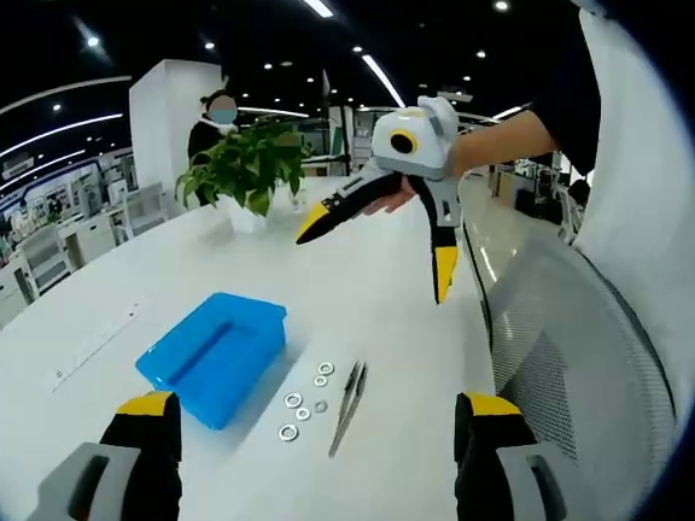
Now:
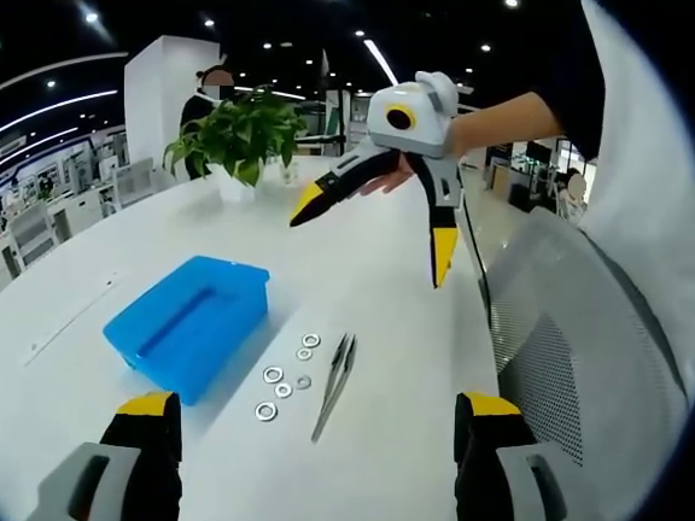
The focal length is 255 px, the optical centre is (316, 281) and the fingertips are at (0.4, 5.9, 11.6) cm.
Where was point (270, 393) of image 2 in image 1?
[291, 417]
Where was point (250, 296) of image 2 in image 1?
[268, 331]
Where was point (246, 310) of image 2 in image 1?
[265, 344]
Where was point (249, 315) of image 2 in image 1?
[268, 348]
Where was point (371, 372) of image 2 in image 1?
[380, 394]
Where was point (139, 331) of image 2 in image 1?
[168, 364]
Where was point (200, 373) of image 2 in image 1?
[227, 401]
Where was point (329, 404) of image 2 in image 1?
[343, 425]
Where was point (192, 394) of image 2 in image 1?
[221, 420]
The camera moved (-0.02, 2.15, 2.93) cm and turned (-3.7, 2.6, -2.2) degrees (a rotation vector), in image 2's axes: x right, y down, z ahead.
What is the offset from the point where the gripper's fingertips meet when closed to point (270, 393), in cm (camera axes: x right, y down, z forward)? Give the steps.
Same point in image 1: (291, 417)
Lens distortion: too large to triangulate
Depth by eye ≈ 20.9 cm
Right of the camera ≈ -4.0 cm
Down from the camera ≈ 10.0 cm
Offset = (right, down, depth) − fingertips = (-4.0, 10.0, 20.9) − (0.4, 5.9, 11.6) = (-4.4, 4.1, 9.3) cm
Is that point where the fingertips would close? no
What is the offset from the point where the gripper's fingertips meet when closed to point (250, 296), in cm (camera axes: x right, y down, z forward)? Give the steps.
Same point in image 1: (268, 331)
Lens distortion: too large to triangulate
Depth by eye ≈ 25.7 cm
Right of the camera = (x − centre x) × depth / focal length = (250 − 316) × 25.7 / 255 = -6.7 cm
Down from the camera = (y − centre y) × depth / focal length = (296 − 281) × 25.7 / 255 = 1.5 cm
Offset = (right, down, depth) − fingertips = (-6.7, 1.5, 25.7) − (0.4, 5.9, 11.6) = (-7.1, -4.4, 14.1) cm
Is that point where the fingertips would close? no
